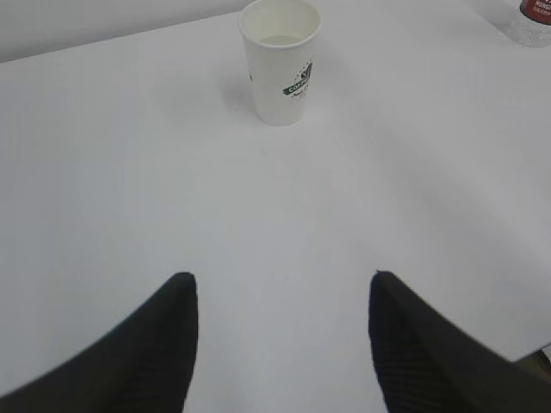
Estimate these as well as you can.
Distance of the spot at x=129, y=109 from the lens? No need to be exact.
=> 0.51 m
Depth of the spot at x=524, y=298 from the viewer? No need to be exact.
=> 0.36 m
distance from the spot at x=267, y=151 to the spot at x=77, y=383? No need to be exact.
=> 0.41 m
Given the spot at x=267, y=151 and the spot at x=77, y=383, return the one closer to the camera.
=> the spot at x=77, y=383
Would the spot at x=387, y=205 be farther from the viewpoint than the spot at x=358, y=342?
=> yes
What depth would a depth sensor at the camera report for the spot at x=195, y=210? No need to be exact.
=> 0.42 m
